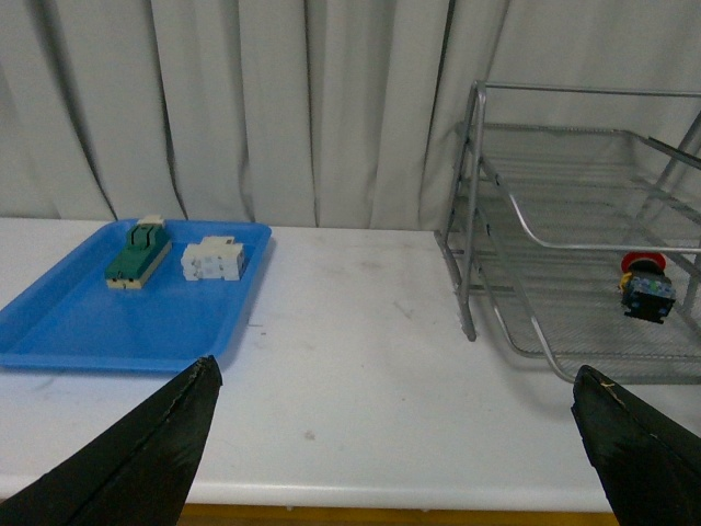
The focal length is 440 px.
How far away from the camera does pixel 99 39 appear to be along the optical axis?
1.902ft

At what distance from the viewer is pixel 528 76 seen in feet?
1.962

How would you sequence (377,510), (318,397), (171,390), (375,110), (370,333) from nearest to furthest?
(171,390)
(377,510)
(318,397)
(370,333)
(375,110)

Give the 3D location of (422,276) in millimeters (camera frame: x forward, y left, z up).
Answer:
(627, -103, -10)

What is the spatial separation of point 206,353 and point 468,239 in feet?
1.084

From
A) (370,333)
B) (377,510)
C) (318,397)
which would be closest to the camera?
(377,510)

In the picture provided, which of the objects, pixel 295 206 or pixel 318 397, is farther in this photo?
pixel 295 206

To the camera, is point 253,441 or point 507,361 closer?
point 253,441

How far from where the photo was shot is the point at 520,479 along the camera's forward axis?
0.359m

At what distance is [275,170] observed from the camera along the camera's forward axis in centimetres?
67.6

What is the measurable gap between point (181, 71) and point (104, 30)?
0.107m

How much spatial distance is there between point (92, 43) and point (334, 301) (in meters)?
0.475

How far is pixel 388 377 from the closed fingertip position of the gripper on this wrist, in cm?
36.7

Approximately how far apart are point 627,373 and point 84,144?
0.799 metres

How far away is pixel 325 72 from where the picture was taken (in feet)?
1.925

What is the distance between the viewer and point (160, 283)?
0.593 m

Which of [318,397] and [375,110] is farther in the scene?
[375,110]

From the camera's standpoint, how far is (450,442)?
15.36 inches

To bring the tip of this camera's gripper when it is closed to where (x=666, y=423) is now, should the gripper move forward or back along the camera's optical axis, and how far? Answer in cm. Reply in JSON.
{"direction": "back", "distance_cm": 2.4}

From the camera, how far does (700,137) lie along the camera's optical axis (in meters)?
0.601

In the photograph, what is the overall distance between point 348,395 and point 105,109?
540mm

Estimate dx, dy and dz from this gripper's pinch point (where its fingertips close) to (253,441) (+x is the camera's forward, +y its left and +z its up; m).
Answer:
(0.282, 0.094, -0.129)

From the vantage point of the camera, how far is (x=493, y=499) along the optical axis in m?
0.348

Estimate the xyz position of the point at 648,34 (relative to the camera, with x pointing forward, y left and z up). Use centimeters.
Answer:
(57.5, -39.6, 31.2)

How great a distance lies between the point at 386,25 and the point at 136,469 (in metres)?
0.611

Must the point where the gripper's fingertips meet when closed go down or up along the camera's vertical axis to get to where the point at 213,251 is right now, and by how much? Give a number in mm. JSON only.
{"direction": "up", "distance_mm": 47}

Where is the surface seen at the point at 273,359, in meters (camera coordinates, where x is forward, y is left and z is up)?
(0.474, 0.083, -0.098)
